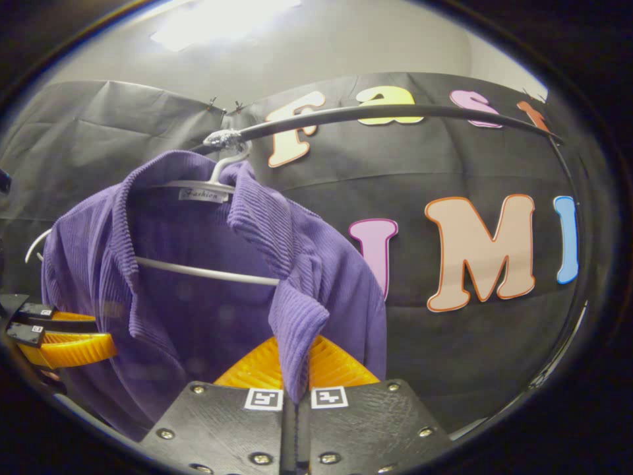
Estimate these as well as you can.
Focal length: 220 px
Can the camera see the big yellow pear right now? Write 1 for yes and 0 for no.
0
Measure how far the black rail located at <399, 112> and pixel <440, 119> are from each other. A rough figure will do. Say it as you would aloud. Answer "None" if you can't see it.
Fifty-one centimetres.
